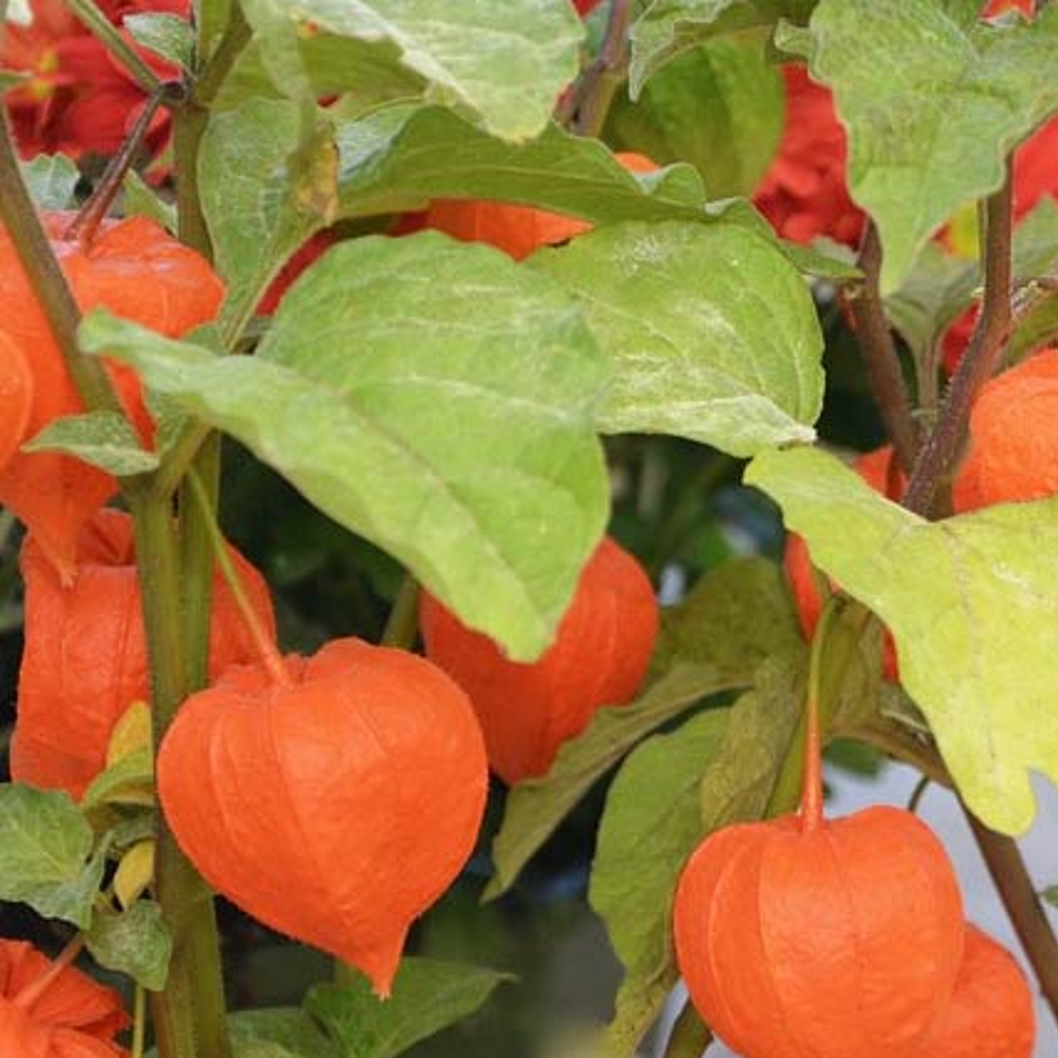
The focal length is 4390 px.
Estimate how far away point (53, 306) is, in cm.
61.8
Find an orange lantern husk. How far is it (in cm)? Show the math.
Position in the image: (328, 794)
Opposite edges: (172, 722), (464, 861)
Apparent size = √((464 − 172)² + (861 − 722)²) = 323 px
Actual size ≈ 4.6 cm
Distance = focal length × actual size ÷ apparent size = 4390 × 4.6 ÷ 323 = 62.5 cm
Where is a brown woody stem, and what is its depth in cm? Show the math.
Position in the image: (974, 355)
Opposite edges: (925, 516), (1012, 172)
Apparent size = √((1012 − 925)² + (516 − 172)²) = 355 px
Actual size ≈ 5.3 cm
Distance = focal length × actual size ÷ apparent size = 4390 × 5.3 ÷ 355 = 65.5 cm
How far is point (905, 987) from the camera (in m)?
0.65
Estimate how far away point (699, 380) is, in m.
0.64
